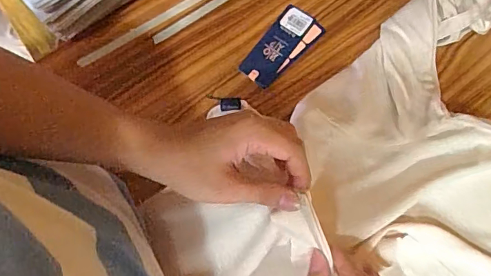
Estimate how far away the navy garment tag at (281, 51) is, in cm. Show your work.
Edge pixels: (310, 15), (254, 82)
Actual size ≈ 11.4 cm
Size in the image = sqrt((310 - 254)^2 + (82 - 15)^2) = 87 px
Focal length ≈ 440 px
Distance = focal length * actual size / size in the image = 440 * 11.4 / 87 = 57.7 cm
